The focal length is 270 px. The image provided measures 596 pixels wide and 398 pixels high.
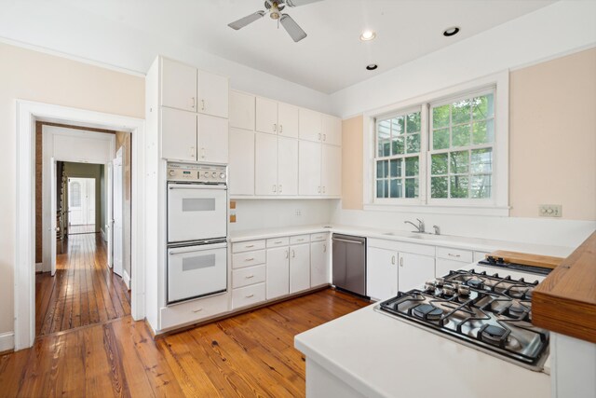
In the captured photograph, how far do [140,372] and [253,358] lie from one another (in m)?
0.91

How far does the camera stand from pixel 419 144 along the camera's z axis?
3830mm

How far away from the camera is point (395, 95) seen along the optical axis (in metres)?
3.94

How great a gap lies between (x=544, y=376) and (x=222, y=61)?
4122 mm

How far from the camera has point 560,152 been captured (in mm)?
2617

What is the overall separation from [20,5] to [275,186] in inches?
120

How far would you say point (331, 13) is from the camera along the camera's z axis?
2.78 meters

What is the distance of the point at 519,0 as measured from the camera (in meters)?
2.57

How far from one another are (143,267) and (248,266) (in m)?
1.17

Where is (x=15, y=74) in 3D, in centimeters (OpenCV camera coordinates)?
(-254, -112, 247)

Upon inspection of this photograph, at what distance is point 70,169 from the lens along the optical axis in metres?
9.91

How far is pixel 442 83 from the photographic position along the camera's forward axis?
3.44 metres

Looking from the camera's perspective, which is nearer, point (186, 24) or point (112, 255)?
point (186, 24)

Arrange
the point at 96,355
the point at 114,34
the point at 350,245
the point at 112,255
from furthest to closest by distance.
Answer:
1. the point at 112,255
2. the point at 350,245
3. the point at 114,34
4. the point at 96,355

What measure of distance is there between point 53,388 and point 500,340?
9.36 ft

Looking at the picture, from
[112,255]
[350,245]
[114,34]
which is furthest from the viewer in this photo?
[112,255]

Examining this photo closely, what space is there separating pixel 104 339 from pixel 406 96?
4538 mm

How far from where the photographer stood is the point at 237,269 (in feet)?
10.8

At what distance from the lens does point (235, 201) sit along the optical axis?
383 cm

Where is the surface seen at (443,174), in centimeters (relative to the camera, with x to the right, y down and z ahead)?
(188, -31, 355)

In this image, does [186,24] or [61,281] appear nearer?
[186,24]

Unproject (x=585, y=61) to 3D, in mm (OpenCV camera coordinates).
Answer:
(2596, -1237, 2484)

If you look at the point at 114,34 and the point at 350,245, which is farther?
the point at 350,245
